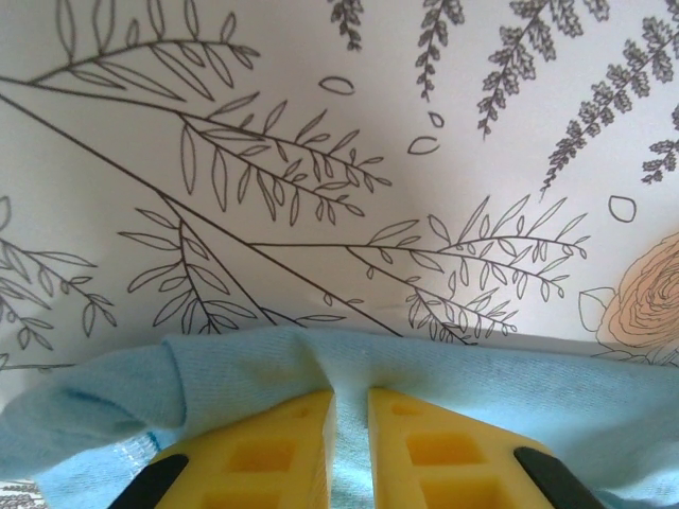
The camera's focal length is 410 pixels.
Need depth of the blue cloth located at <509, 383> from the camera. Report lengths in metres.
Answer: Its depth is about 0.095 metres.
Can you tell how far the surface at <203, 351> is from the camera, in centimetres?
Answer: Close to 7.3 centimetres.
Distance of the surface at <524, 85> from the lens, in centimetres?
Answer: Roughly 6.4 centimetres.
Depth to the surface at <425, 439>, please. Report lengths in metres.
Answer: 0.070 metres or so.
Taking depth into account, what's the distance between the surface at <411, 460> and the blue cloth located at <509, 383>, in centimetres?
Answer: I'd say 4.4 centimetres.
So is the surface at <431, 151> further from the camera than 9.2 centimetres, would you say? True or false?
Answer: false
